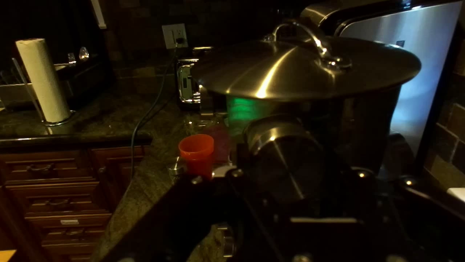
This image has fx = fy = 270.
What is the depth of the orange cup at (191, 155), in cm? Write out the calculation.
Real span ~ 6.8 cm
Edge pixels: (180, 155), (212, 157)
Span in the image = sqrt((212 - 180)**2 + (157 - 155)**2) = 32 px
Depth = focal length * real span / span in the image = 270 * 6.8 / 32 = 57.4 cm
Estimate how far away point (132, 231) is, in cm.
8.7
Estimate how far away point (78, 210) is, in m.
1.074
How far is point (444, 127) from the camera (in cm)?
46.3
